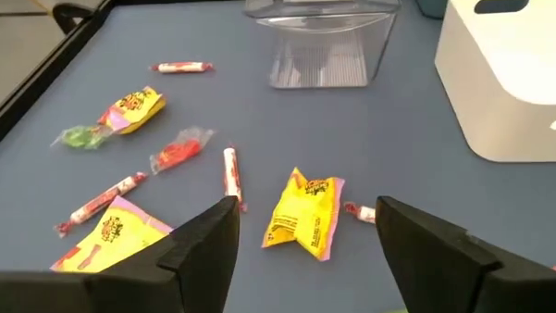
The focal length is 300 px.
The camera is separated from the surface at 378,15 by twenty-eight centimetres.
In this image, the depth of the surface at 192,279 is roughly six centimetres.
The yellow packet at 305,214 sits twenty-four centimetres from the camera.
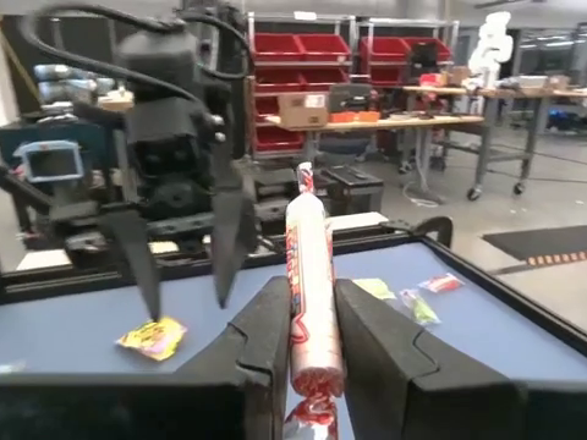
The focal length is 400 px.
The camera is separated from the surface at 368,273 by sixty-five centimetres.
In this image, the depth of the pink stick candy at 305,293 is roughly ten centimetres.
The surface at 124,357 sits forty-six centimetres from the camera.
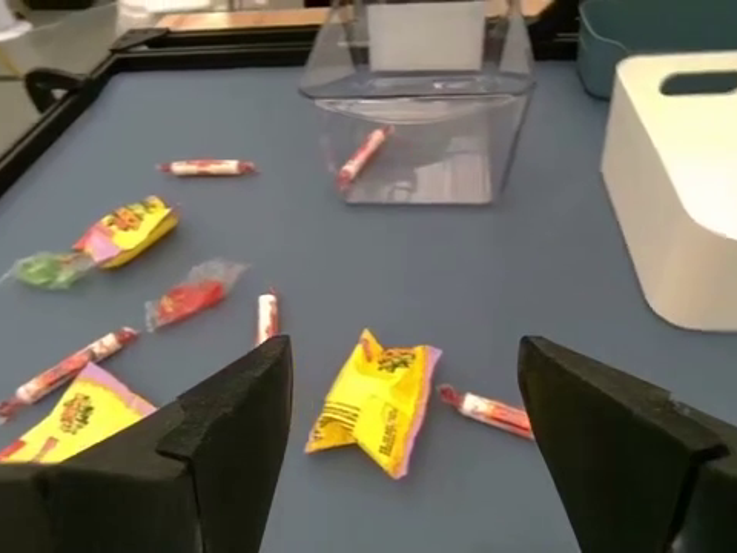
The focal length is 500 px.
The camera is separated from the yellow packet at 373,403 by twenty-six centimetres.
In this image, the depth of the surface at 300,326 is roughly thirty-three centimetres.
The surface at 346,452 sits twenty-seven centimetres from the camera.
